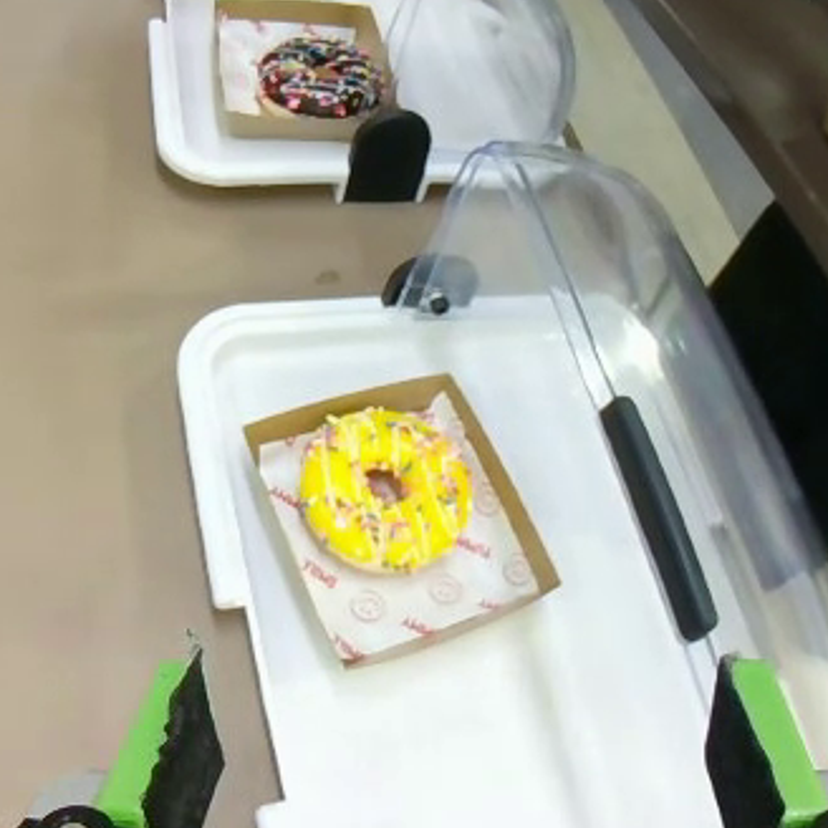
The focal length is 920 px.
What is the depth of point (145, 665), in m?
0.431
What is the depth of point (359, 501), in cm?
47.2
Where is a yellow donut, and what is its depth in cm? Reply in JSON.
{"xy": [382, 475], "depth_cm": 48.6}
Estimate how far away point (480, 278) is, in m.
0.538
